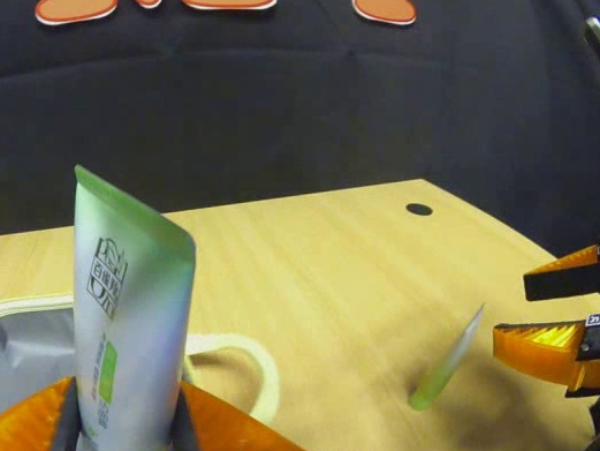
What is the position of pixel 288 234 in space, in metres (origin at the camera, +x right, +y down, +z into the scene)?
(-0.018, 0.017, 0.592)

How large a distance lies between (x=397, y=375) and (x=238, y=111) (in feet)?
1.591

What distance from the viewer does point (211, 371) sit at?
31.9cm

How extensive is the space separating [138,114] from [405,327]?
0.508 meters

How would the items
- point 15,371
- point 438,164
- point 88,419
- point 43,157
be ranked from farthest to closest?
point 438,164 > point 43,157 > point 15,371 > point 88,419

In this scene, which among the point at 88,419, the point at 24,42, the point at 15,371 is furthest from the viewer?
the point at 24,42

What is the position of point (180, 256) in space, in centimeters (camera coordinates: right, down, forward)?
(-2.7, 0.8, 8.0)

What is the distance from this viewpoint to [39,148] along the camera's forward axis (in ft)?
1.520

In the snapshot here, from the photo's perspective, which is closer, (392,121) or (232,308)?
(232,308)

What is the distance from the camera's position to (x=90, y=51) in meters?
0.415

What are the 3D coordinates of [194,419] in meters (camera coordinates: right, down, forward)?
(-0.029, 0.076, 0.107)

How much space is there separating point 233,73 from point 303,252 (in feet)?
1.076

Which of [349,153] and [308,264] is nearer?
[308,264]

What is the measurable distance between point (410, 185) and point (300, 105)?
1.106ft

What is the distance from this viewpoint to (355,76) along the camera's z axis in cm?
61.4

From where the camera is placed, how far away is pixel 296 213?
0.661 m

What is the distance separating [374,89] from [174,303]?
663mm

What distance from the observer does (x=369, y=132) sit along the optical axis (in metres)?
0.693

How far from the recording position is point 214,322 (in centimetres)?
39.7

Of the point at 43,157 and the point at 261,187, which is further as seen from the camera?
the point at 261,187

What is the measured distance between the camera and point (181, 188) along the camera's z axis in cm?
61.3

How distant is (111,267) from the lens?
81 millimetres

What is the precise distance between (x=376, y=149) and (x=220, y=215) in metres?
0.347
